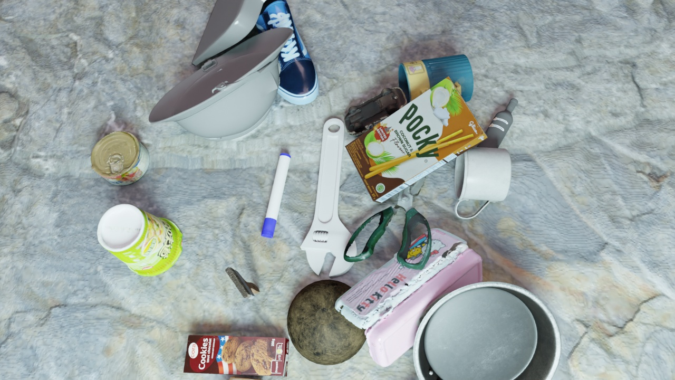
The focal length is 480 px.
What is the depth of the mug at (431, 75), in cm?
78.6
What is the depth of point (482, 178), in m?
0.701
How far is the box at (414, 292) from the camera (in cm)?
67.7
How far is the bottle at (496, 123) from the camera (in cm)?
78.9
